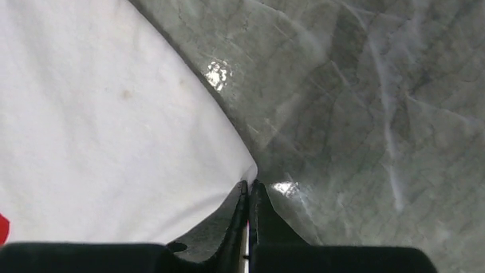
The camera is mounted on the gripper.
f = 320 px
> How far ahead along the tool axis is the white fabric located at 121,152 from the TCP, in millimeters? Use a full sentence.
Along where the gripper points, the separation between its tips and the white fabric located at 121,152 is 21 millimeters.
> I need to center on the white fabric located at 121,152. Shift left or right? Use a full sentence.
Compared with the jaws, the white fabric located at 121,152 is off to the left.
